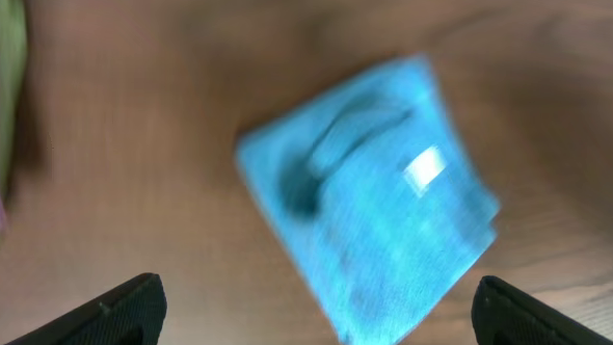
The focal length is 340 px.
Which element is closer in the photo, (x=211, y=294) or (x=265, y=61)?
(x=211, y=294)

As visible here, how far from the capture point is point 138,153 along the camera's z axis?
22.2 centimetres

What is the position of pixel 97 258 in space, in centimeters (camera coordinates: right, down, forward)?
(-12.8, 5.3, 20.9)

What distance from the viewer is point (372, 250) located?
0.794 ft

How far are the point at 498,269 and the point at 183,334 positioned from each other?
0.259 metres

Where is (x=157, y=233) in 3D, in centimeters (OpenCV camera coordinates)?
(-9.6, 3.9, 22.0)

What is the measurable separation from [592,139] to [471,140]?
0.519ft

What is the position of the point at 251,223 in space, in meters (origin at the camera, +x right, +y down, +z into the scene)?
(-0.038, 0.036, 0.237)

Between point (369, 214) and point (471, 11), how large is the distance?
0.737 feet

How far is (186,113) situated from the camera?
0.233m

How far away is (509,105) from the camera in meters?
0.314

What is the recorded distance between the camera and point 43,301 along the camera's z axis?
0.653 ft

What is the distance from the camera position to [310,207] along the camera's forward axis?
0.777ft

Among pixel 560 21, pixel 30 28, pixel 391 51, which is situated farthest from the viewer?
pixel 560 21

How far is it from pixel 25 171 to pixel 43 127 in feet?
0.094

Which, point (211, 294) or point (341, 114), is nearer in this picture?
point (211, 294)

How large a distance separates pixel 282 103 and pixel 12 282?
197 mm

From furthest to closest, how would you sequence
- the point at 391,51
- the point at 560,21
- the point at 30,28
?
1. the point at 560,21
2. the point at 391,51
3. the point at 30,28

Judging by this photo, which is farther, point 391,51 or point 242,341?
point 391,51

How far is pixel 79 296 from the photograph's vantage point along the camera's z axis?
204 millimetres

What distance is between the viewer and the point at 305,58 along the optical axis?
0.858ft

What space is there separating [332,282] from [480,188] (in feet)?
0.521

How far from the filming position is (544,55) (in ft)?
1.097
